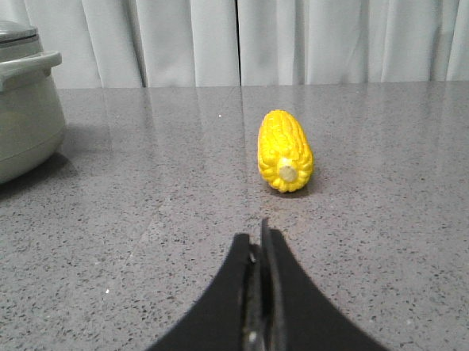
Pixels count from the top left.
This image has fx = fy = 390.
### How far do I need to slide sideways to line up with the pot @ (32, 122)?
left by 22cm

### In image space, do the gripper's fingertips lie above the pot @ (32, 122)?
no

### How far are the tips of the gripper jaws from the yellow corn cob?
22cm

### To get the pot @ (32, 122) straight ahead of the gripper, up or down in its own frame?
down

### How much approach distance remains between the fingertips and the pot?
27cm

